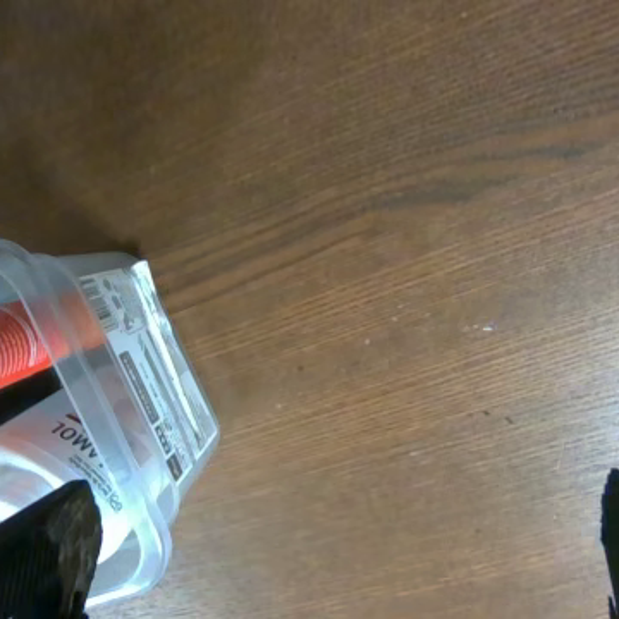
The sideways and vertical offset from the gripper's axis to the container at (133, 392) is 75 mm left and 46 mm down.
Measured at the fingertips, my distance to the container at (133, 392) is 138 mm.
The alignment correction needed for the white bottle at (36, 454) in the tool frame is 102 mm left and 56 mm down.
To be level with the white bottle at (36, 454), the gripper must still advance 82 mm.
